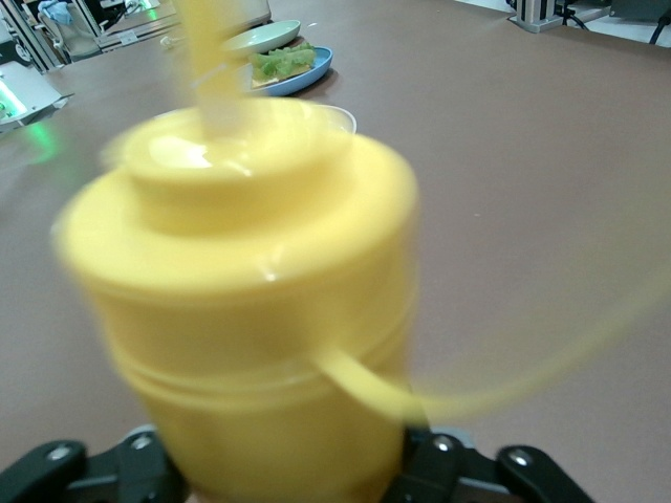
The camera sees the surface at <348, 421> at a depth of 101 mm.
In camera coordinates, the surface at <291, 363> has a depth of 92 mm.
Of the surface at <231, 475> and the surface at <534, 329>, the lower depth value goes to the surface at <231, 475>.
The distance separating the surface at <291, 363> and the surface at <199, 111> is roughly 79 mm.
